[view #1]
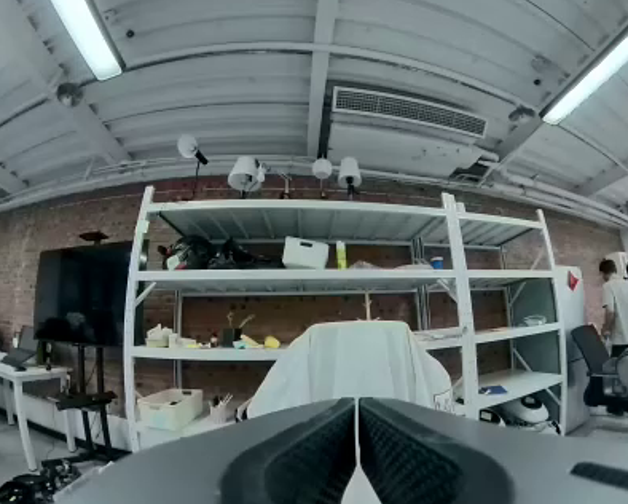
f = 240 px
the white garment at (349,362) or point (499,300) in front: the white garment at (349,362)
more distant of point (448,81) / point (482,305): point (482,305)
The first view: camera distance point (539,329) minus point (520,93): -0.2 m
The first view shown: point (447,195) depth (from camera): 1.5 m
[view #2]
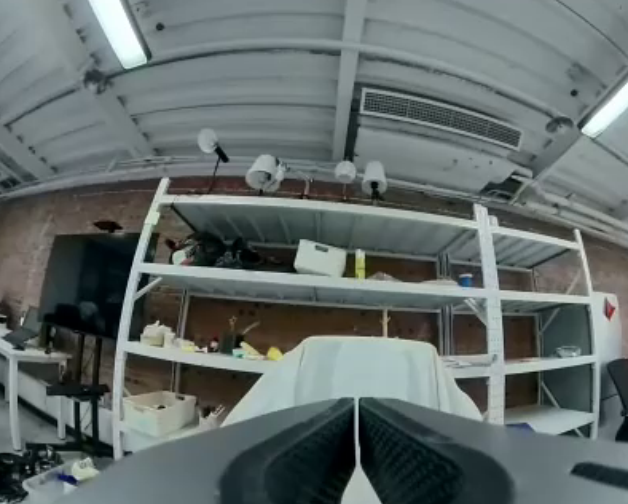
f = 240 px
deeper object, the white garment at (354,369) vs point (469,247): point (469,247)
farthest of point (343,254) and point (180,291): point (180,291)
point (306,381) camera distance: 0.4 m
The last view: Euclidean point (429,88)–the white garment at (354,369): 1.9 m
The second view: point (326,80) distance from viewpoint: 1.6 m
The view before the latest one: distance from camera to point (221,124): 2.1 m
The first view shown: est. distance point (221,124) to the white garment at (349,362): 2.3 m
